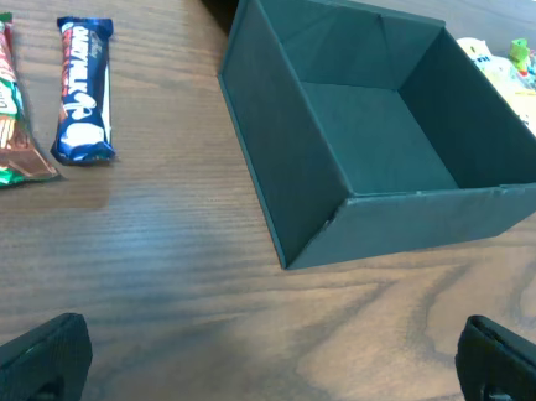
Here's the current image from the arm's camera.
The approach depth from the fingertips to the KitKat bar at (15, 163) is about 12.1cm.
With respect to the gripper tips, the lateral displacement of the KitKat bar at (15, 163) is 13.1cm left.
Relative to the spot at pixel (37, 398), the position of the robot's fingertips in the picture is higher.
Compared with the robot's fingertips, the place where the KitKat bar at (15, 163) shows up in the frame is higher.
